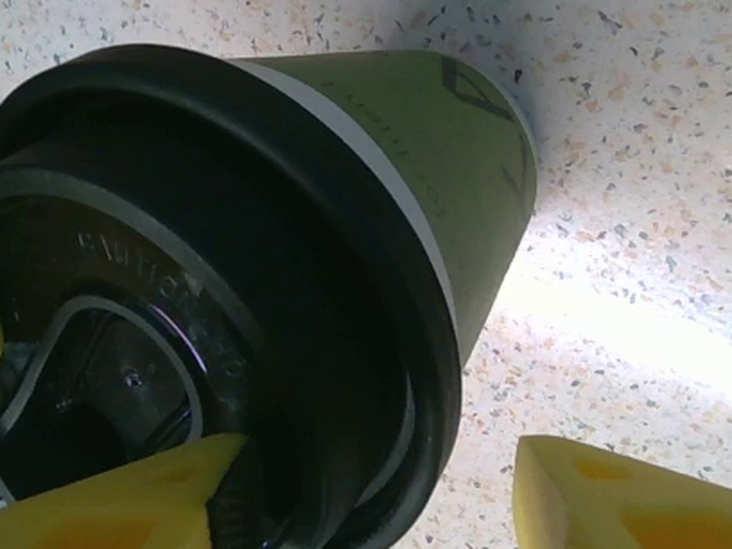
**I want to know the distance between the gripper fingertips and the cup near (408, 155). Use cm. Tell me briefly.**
The cup near (408, 155) lies roughly 4.5 cm from the fingertips.

